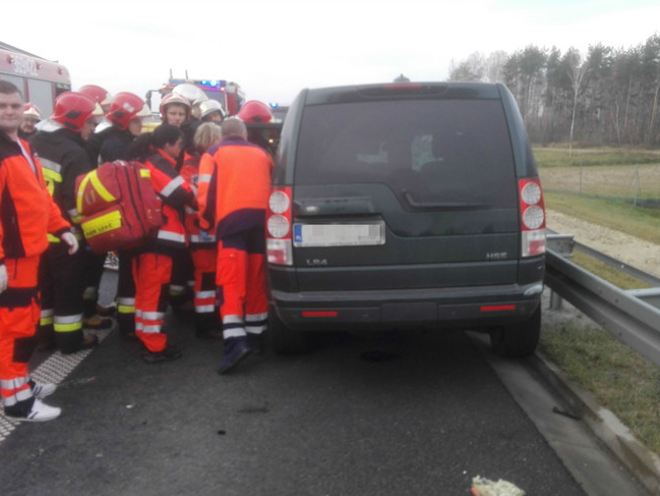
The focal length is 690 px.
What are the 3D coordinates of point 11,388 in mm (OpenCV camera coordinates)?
(-1913, 844, 4235)

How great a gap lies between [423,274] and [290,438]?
123 cm

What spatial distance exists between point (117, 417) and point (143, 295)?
49.8 inches

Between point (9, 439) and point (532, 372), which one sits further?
point (532, 372)

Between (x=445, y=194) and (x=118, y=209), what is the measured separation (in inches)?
95.2

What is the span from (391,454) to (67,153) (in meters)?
3.42

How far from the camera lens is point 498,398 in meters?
4.44

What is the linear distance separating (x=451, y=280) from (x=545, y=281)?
171cm

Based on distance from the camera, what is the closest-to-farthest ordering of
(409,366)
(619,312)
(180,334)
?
(619,312)
(409,366)
(180,334)

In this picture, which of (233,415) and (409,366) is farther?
(409,366)

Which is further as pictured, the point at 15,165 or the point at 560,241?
the point at 560,241

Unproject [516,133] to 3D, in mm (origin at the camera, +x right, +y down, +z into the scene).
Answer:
(1138, -696, 4187)

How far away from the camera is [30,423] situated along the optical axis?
13.9 ft

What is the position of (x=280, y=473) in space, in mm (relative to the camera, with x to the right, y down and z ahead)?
(-252, 1139, 3518)

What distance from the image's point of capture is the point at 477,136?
165 inches

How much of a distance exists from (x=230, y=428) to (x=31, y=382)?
141 cm

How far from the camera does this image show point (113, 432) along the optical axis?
160 inches

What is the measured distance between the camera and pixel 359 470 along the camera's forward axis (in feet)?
11.5

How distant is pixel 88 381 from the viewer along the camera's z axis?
16.2 ft

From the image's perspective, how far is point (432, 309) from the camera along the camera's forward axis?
4144 millimetres

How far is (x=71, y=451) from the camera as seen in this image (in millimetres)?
3829

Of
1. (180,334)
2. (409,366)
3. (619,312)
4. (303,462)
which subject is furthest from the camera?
(180,334)

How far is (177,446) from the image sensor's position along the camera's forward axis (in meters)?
3.85
